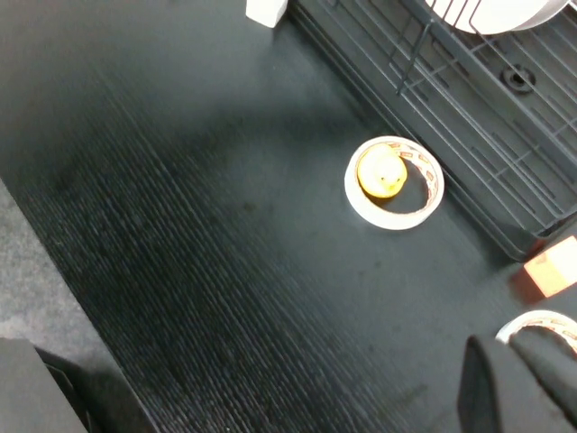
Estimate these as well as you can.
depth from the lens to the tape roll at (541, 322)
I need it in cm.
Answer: Approximately 49.3 centimetres.
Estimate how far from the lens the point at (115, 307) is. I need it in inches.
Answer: 17.6 inches or so.
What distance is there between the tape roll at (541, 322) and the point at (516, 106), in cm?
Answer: Estimated: 19.5 centimetres.
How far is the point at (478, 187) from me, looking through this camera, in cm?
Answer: It's 52.6 centimetres away.
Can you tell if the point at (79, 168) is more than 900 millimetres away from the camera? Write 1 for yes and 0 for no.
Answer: 0
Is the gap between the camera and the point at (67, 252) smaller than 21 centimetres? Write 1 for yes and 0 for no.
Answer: 0
